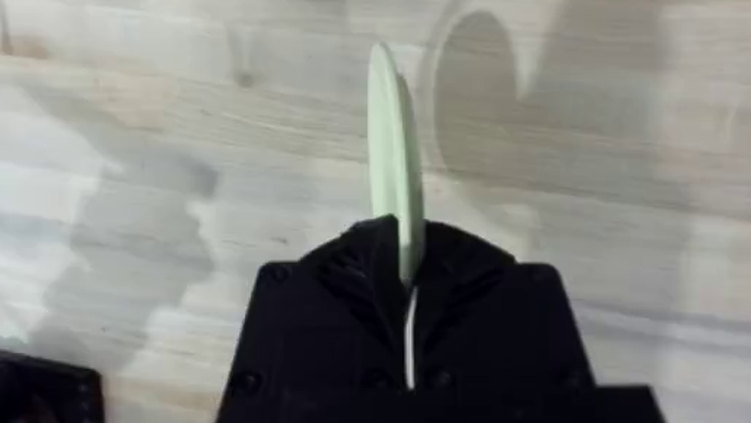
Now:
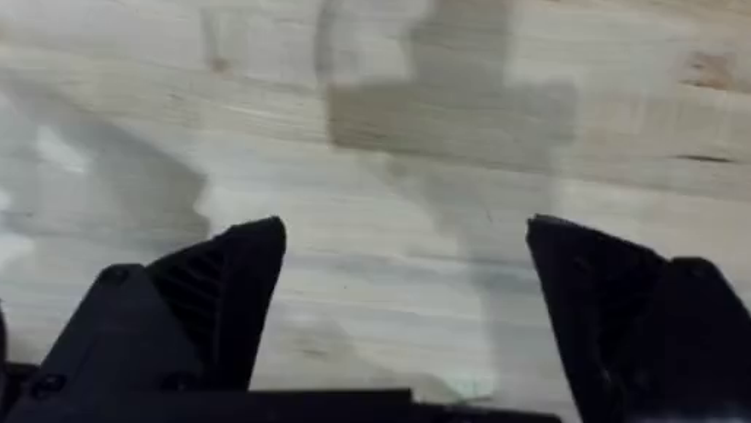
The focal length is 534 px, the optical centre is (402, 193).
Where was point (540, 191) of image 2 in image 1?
[599, 220]
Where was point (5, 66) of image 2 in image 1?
[56, 85]
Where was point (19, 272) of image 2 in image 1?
[74, 280]
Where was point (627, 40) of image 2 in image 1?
[710, 38]
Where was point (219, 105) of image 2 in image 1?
[246, 121]
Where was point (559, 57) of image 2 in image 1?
[620, 61]
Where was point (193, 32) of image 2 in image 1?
[219, 47]
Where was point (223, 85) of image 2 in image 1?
[249, 100]
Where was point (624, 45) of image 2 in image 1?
[706, 45]
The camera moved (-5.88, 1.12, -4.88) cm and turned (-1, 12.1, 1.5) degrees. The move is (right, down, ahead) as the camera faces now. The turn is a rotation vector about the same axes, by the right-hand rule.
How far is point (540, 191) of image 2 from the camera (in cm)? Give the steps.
Match in image 1: (599, 220)
Lens distortion: small
With the camera's turn undone = (599, 220) rotated by (1, -12.1, -1.5) degrees = (479, 206)
Shift in x = 479 - 540 = -61 px
Pixels from centre = 479 - 402 = 77 px
Depth = (focal length * move right - pixels from centre * move ahead) / shift = (534 * (-5.88) - 77 * (-4.88)) / (-61) = (-3139.92 - (-375.76)) / (-61) = -2764.16 / (-61) = 45.3 cm
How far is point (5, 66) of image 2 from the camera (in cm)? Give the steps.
Match in image 1: (56, 85)
Lens distortion: small
With the camera's turn undone = (56, 85) rotated by (1, -12.1, -1.5) degrees = (-138, 66)
Shift in x = -138 - 5 = -143 px
Pixels from centre = -138 - 402 = -540 px
Depth = (focal length * move right - pixels from centre * move ahead) / shift = (534 * (-5.88) - (-540) * (-4.88)) / (-143) = (-3139.92 - 2635.2) / (-143) = -5775.12 / (-143) = 40.4 cm
